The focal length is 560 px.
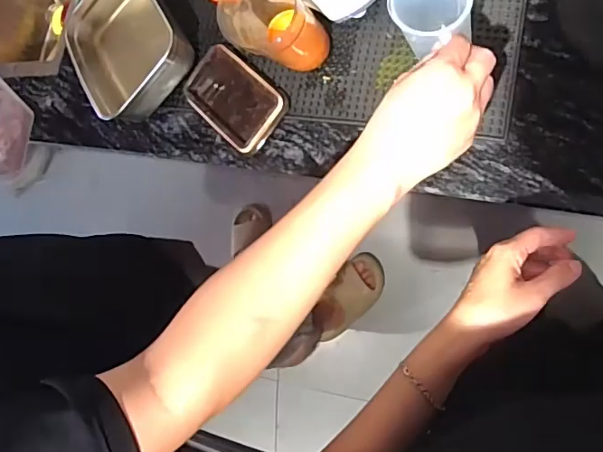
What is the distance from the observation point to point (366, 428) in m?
0.389

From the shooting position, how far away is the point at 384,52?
1.893ft

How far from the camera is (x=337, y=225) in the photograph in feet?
1.259

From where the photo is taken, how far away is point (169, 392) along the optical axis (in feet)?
1.157

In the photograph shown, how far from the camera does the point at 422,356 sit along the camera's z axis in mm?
384

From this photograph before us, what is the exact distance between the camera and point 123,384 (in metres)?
0.358

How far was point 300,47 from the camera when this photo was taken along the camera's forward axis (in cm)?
57.7

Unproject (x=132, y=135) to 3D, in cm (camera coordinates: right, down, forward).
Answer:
(-23.9, -12.0, 73.7)

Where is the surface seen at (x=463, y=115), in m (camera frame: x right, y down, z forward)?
(0.114, -0.080, 0.381)

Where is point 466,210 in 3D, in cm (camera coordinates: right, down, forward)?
(42.7, -4.1, 139.3)

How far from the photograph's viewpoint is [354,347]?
1.477m

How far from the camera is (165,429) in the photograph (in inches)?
13.86

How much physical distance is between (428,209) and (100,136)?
0.918 m
